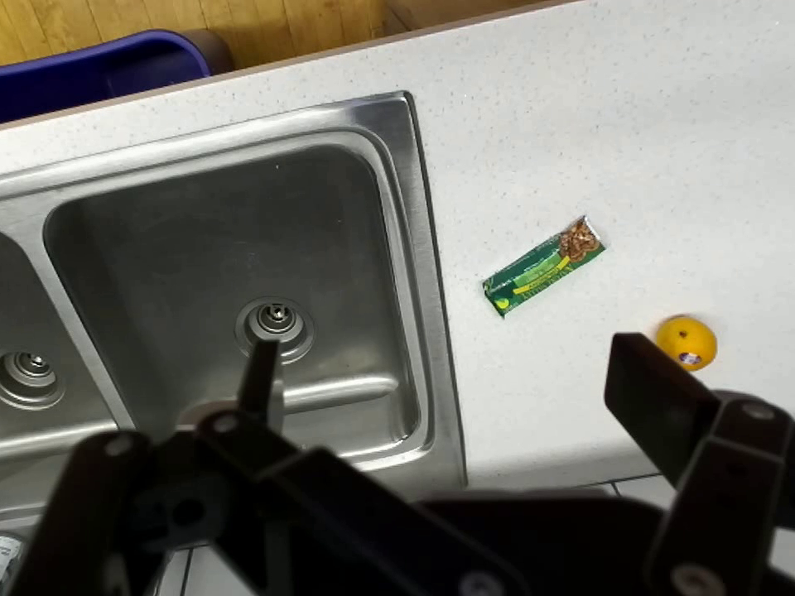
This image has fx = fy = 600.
The actual length of the green snack packet is close to 13.0 cm.
Looking at the purple bin and the orange fruit, the camera sits closer to the orange fruit.
The real-world distance between the orange fruit at pixel (687, 343) and the purple bin at pixel (126, 78) is approximately 84.1 cm.
